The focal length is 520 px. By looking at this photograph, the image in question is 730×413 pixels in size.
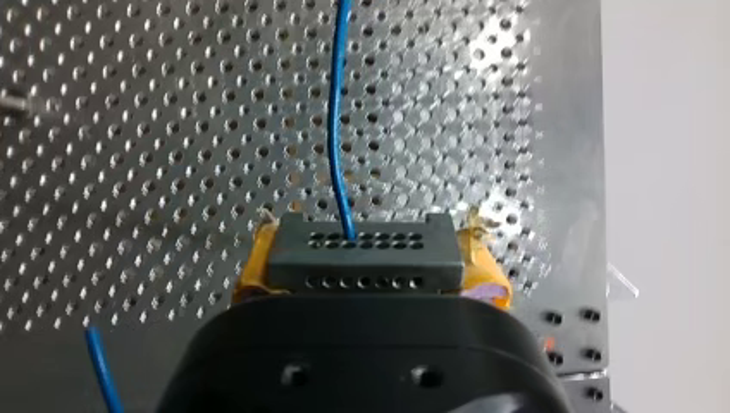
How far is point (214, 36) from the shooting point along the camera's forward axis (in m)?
0.37

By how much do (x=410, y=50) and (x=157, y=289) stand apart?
0.26 metres

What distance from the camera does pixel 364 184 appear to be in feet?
1.27

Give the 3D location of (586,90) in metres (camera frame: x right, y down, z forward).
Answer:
(0.166, -0.099, 0.394)

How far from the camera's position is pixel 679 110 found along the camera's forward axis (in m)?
0.45

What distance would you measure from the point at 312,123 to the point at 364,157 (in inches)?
1.80

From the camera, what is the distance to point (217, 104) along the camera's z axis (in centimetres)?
37.6

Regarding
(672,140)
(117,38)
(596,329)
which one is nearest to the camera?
(117,38)

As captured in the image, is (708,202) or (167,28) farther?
(708,202)

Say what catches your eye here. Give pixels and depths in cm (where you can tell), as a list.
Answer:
- perforated table [129, 129]: 37.4 cm
- blue cable [334, 110]
- dark grey connector [310, 258]

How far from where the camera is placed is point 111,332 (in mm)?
386

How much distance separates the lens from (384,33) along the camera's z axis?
0.38 m

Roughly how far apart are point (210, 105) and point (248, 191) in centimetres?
6.7

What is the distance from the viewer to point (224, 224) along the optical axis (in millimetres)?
385

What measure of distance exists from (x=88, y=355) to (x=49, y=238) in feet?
0.30

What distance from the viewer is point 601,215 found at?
0.40 m

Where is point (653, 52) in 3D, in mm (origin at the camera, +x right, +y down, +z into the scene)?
(243, -143, 441)

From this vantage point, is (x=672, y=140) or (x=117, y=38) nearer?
(x=117, y=38)
